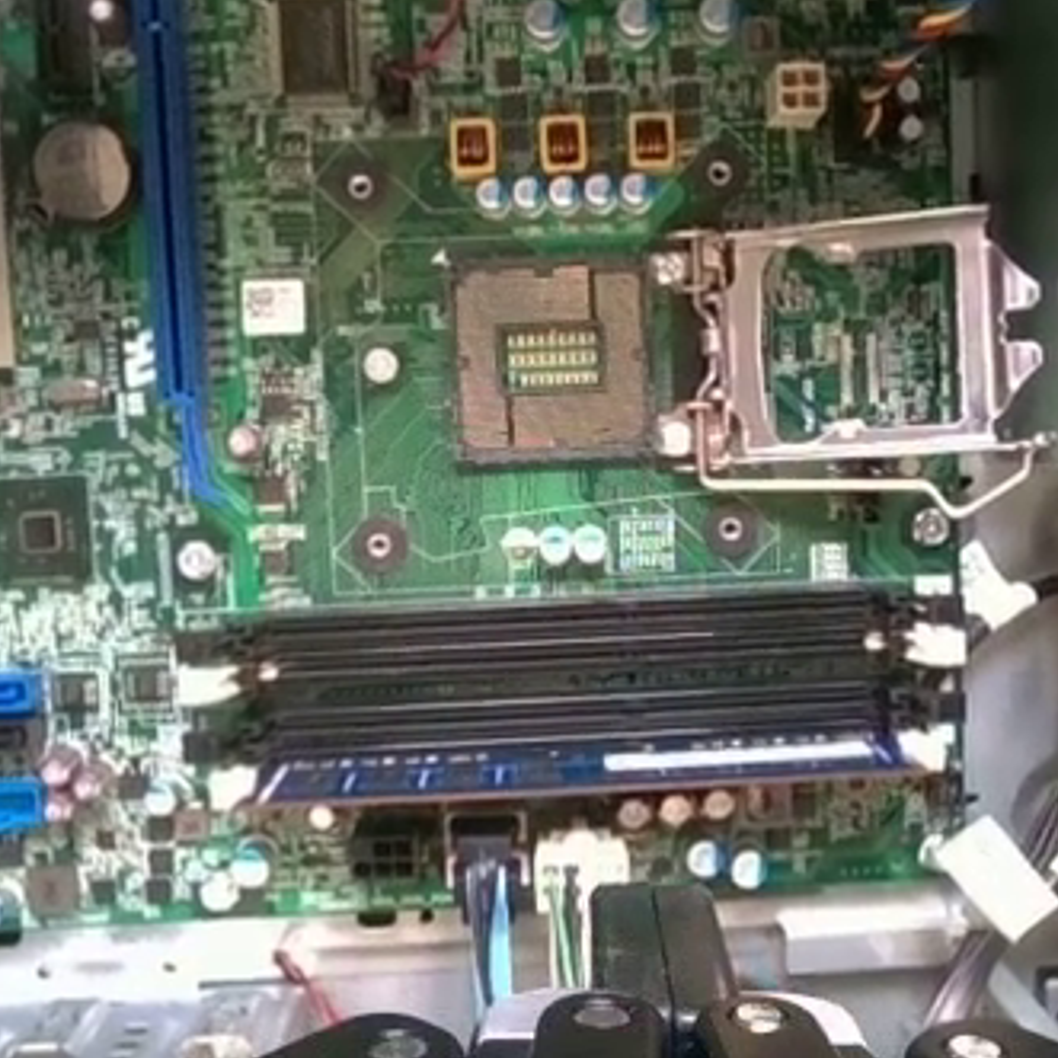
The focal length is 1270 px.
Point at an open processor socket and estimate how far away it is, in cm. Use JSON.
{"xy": [554, 359], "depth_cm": 26.7}
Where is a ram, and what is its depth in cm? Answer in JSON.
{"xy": [560, 771], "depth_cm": 25.4}
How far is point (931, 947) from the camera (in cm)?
28.6
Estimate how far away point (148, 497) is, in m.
0.269
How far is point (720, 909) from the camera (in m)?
0.290
